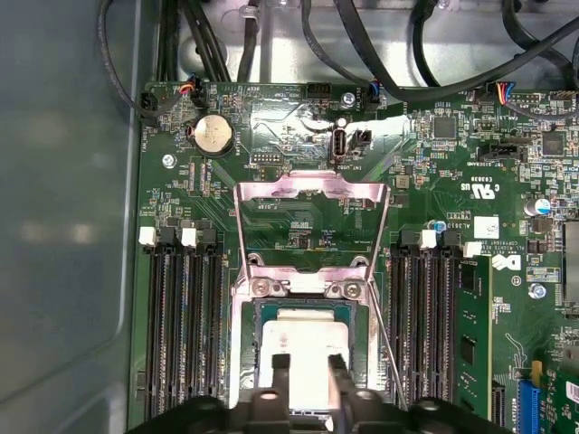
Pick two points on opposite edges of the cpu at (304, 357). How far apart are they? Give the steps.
Actual span ≈ 5.0 cm
Endpoints: (302, 410), (306, 310)
Span in the image = √((306 - 302)² + (410 - 310)²) = 100 px
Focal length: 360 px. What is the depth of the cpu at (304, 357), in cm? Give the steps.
Distance = focal length × actual span / span in the image = 360 × 5.0 / 100 = 18.0 cm
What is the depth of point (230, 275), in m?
0.187
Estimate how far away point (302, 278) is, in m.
0.183
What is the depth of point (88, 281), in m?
0.151
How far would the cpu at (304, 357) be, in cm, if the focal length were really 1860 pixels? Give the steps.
Distance = focal length × actual span / span in the image = 1860 × 5.0 / 100 = 93.0 cm
